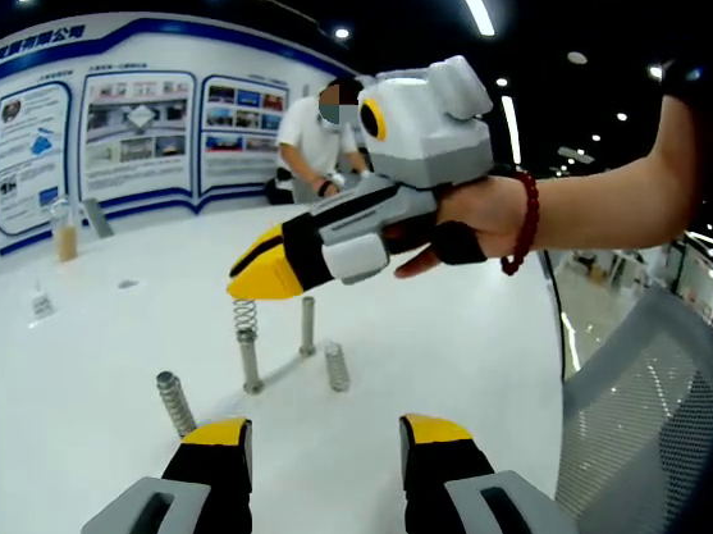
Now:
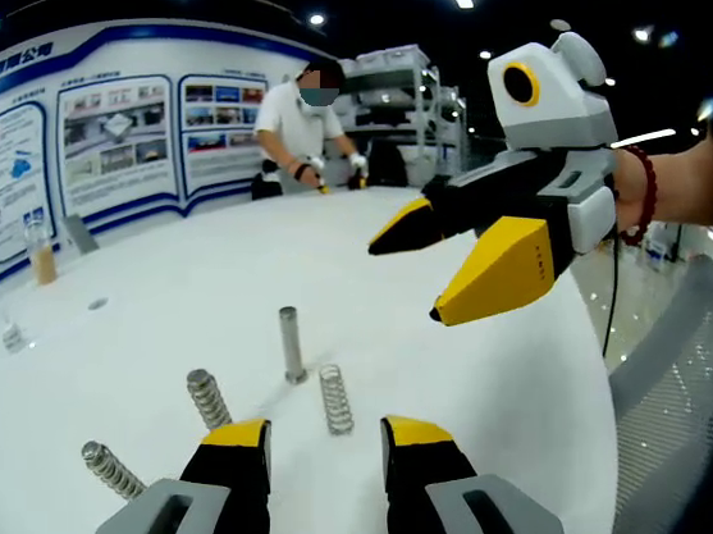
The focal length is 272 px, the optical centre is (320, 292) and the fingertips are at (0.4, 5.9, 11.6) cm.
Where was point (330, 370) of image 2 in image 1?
[334, 349]
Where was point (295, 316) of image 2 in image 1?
[313, 304]
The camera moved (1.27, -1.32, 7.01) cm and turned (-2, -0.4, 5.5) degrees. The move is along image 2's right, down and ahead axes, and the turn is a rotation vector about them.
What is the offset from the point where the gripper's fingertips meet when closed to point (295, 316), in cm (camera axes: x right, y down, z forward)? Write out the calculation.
In image 1: (313, 304)
Lens distortion: small
With the camera's turn undone = (313, 304) rotated by (2, 0.4, -5.5) degrees = (316, 295)
Parallax in x = 316 - 295 = 21 px
Pixels from centre = 316 - 320 = -4 px
Depth = (focal length · move right - pixels from centre · move ahead) / parallax = (272 · 1.27 - (-4) · 7.01) / 21 = (345.44 - (-28.04)) / 21 = 373.48 / 21 = 17.8 cm
Right of the camera = (x - centre x) · depth / focal length = (295 - 320) · 17.8 / 272 = -1.6 cm
Down from the camera = (y - centre y) · depth / focal length = (316 - 292) · 17.8 / 272 = 1.6 cm
Offset = (right, down, depth) - fingertips = (-1.6, 1.6, 17.8) - (0.4, 5.9, 11.6) = (-2.0, -4.3, 6.2) cm
Between the fingers? no
